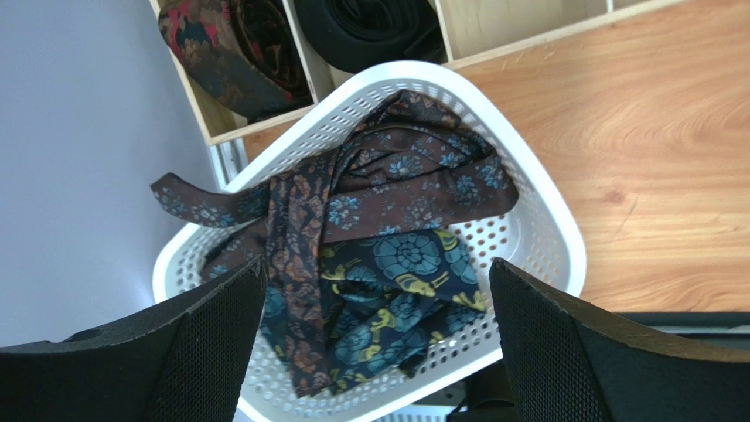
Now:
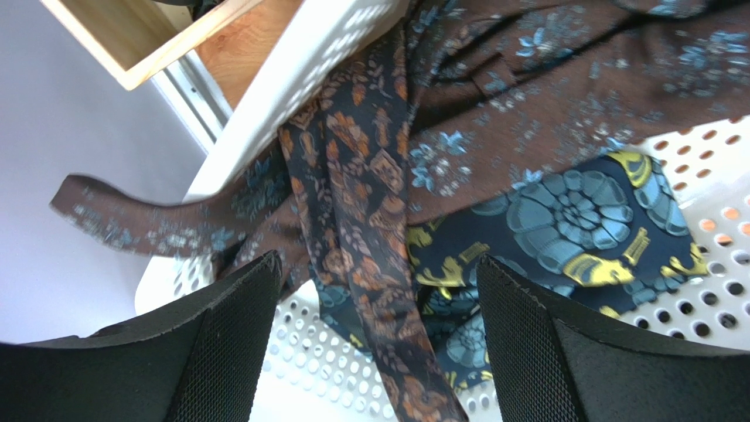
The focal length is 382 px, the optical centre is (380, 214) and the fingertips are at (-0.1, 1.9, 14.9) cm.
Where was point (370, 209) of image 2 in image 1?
[304, 224]
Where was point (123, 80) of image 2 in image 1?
[208, 140]
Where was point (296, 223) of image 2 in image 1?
[265, 234]
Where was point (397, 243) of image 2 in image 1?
[313, 246]
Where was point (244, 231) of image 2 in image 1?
[237, 223]
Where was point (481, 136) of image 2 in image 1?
[366, 203]
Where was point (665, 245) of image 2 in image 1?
[457, 284]
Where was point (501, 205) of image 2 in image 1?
[373, 242]
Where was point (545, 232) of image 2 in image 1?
[390, 258]
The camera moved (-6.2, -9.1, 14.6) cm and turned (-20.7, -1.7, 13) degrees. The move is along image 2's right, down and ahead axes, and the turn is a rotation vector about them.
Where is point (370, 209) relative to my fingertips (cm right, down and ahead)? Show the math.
In image 1: (304, 224)
Lens distortion: small
With the camera's turn undone = (304, 224) rotated by (20.7, 1.7, -13) degrees = (300, 100)
Disparity in y = 100 − 209 = -109 px
Pixels from centre = 100 − 214 = -114 px
Depth = (focal length × move down − pixels from centre × move ahead) ÷ disparity = (382 × (-9.1) − (-114) × 14.6) ÷ (-109) = (-3476.2 − (-1664.4)) ÷ (-109) = -1811.8 ÷ (-109) = 16.6 cm
Right of the camera = (x − centre x) × depth ÷ focal length = (370 − 380) × 16.6 ÷ 382 = -0.4 cm
Down from the camera = (y − centre y) × depth ÷ focal length = (209 − 214) × 16.6 ÷ 382 = -0.2 cm
Offset = (right, down, depth) − fingertips = (-0.4, -0.2, 16.6) − (-0.1, 1.9, 14.9) = (-0.3, -2.1, 1.7) cm
Would the fingertips close on that exact spot? no
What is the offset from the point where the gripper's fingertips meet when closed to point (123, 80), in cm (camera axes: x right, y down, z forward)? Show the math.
In image 1: (208, 140)
Lens distortion: small
With the camera's turn undone = (208, 140) rotated by (20.7, 1.7, -13) degrees = (170, 30)
Disparity in y = 30 − 80 = -50 px
Pixels from centre = 30 − 214 = -184 px
Depth = (focal length × move down − pixels from centre × move ahead) ÷ disparity = (382 × (-9.1) − (-184) × 14.6) ÷ (-50) = (-3476.2 − (-2686.4)) ÷ (-50) = -789.8 ÷ (-50) = 15.8 cm
Right of the camera ≈ -10.8 cm
Down from the camera ≈ -5.7 cm
Offset = (right, down, depth) − fingertips = (-10.8, -5.7, 15.8) − (-0.1, 1.9, 14.9) = (-10.7, -7.6, 0.9) cm
Would the fingertips close on that exact spot? no
